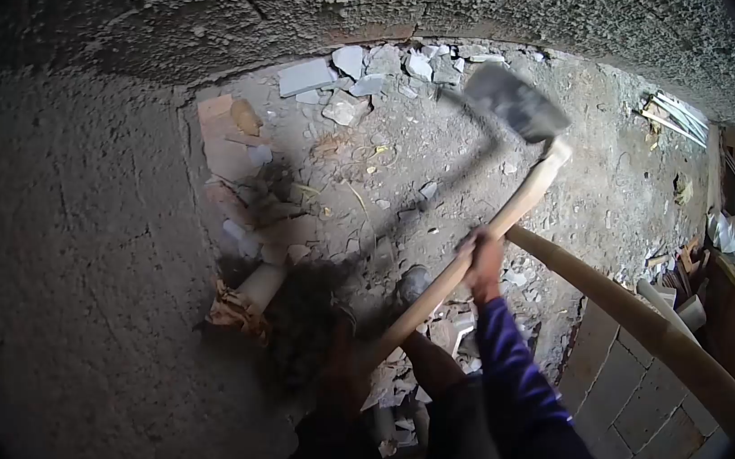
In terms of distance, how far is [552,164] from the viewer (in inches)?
18.45

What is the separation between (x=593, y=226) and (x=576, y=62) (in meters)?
0.60

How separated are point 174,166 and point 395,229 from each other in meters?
0.64

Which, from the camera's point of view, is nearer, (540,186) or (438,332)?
(540,186)

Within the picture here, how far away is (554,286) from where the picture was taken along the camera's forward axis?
85.4 cm

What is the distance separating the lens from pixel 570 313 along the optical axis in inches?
35.55

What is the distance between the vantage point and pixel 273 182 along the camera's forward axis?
0.74 m

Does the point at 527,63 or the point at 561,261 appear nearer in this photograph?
the point at 561,261

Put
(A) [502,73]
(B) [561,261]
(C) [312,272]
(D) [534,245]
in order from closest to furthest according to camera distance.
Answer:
1. (A) [502,73]
2. (B) [561,261]
3. (D) [534,245]
4. (C) [312,272]

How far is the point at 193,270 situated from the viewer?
0.60m

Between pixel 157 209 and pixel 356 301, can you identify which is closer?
pixel 157 209

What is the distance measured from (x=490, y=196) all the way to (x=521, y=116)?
28.3cm

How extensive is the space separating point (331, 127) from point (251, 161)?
0.792 feet

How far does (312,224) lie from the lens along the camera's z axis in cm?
73.3

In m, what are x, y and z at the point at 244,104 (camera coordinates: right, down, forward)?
(-0.337, -0.341, 0.653)

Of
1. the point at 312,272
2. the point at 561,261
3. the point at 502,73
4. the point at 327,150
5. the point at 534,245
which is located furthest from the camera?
the point at 312,272

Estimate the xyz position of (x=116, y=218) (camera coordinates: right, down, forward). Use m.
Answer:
(-0.460, -0.017, 0.351)

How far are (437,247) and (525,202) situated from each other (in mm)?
404

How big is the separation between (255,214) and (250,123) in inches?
10.14

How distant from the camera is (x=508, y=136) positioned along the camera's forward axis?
0.73m

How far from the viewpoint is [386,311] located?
89.9 cm

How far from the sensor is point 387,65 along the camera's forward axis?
61.6 centimetres

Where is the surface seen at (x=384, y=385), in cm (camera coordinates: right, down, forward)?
(6.8, 62.6, 99.0)
